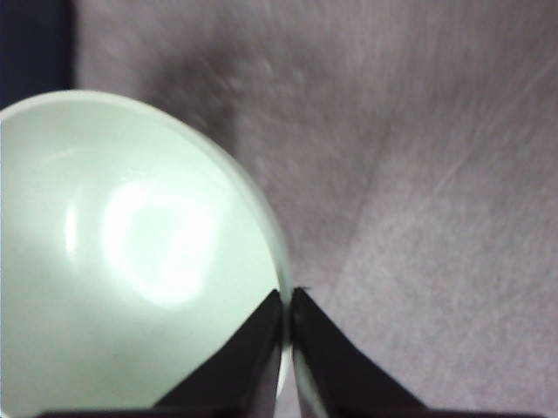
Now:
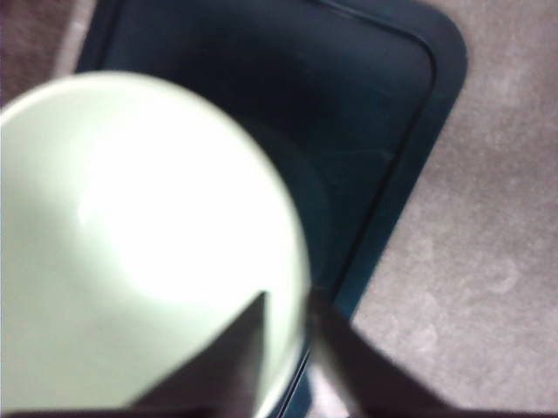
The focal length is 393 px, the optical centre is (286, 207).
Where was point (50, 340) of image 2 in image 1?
out of view
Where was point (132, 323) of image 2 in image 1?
out of view
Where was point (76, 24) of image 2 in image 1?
out of view
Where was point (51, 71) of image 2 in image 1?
out of view
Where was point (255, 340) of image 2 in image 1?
on the gripper
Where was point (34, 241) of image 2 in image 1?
out of view
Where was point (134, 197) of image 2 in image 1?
out of view
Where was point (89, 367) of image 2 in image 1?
out of view
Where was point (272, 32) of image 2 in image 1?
out of view
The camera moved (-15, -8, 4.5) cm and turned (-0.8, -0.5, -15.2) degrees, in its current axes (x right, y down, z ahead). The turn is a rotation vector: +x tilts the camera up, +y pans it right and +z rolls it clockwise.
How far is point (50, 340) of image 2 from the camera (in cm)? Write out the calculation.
Same point in image 1: out of view, so can't triangulate
Depth by eye ≈ 16.1 cm
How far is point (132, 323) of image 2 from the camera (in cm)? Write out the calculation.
Same point in image 1: out of view, so can't triangulate
Depth by eye ≈ 17.8 cm
